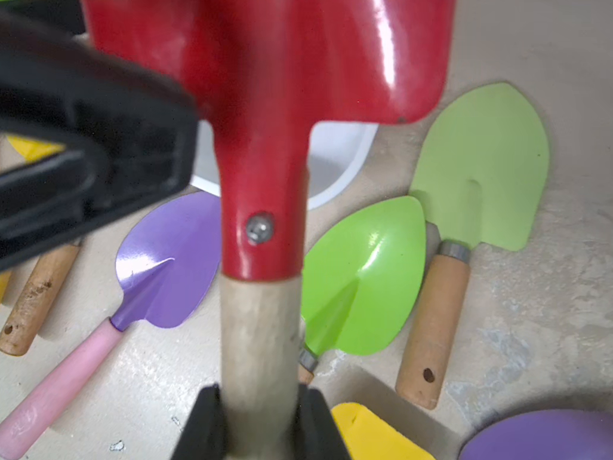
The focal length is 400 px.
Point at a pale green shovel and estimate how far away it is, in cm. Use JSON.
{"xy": [483, 162], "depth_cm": 26.6}
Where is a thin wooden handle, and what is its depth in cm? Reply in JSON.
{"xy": [447, 276], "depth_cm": 24.3}
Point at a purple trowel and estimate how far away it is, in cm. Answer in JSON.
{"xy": [172, 247], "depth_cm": 29.3}
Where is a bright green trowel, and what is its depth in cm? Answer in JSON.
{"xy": [363, 269], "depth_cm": 27.0}
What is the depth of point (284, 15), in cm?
7.4
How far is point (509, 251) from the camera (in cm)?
25.7
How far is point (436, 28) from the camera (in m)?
0.079
